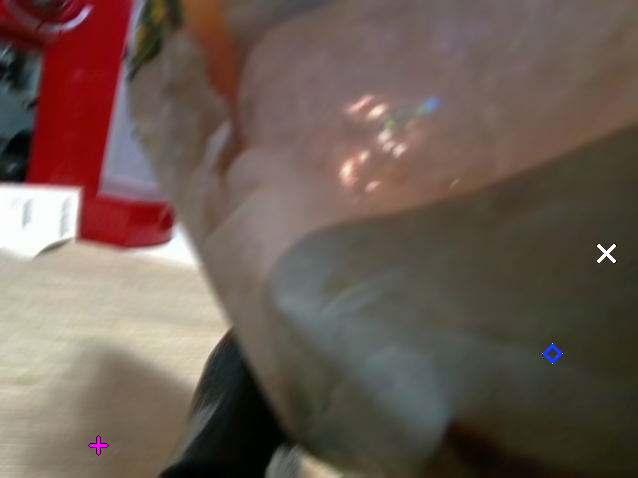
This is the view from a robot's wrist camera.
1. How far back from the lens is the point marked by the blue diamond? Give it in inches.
1.8 inches.
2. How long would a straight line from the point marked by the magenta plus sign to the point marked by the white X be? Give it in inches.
6.5 inches.
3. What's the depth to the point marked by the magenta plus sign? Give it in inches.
5.6 inches.
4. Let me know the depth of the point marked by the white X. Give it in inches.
1.7 inches.
